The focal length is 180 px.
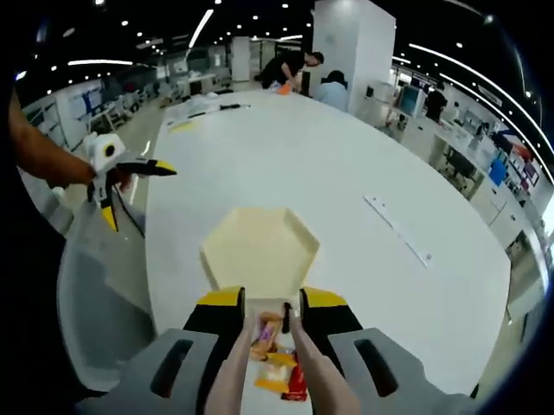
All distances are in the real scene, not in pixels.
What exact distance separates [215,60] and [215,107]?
542.3cm

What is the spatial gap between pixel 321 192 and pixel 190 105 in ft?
3.90

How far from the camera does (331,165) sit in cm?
58.9

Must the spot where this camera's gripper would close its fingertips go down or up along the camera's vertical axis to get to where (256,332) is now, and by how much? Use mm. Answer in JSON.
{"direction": "down", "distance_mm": 146}

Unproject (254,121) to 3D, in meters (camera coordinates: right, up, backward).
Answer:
(-0.103, 0.451, -0.869)

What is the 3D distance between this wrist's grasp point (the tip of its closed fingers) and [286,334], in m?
0.19

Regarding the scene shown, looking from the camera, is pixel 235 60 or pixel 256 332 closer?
pixel 256 332

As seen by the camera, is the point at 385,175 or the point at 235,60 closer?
the point at 385,175

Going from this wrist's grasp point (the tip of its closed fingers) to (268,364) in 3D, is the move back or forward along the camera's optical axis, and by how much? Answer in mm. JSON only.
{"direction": "forward", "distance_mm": 76}

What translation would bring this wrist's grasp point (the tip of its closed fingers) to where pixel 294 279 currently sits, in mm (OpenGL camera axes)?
(26, -71, -182)

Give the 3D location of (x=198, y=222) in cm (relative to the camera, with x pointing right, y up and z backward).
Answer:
(-17.7, -3.3, -40.7)

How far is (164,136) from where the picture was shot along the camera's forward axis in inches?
31.19

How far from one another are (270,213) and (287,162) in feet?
0.82

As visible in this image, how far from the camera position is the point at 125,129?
355.9 cm

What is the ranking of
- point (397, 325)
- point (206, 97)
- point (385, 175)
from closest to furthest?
point (397, 325)
point (385, 175)
point (206, 97)

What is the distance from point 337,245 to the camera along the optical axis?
371 mm

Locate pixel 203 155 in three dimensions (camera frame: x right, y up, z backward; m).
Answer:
(-0.258, 0.198, -0.623)

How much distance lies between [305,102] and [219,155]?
3.244 feet

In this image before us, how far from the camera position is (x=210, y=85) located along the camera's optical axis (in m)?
4.22

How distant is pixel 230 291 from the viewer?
0.10 meters

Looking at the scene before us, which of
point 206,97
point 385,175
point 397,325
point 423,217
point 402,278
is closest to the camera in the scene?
point 397,325

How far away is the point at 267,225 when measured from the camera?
39.8 centimetres

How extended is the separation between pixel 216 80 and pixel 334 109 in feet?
18.21

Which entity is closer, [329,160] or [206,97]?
[329,160]

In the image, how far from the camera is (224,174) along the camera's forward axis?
53.7 cm

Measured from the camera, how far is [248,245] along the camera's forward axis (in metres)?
0.36

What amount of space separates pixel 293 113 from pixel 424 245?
38.03 inches
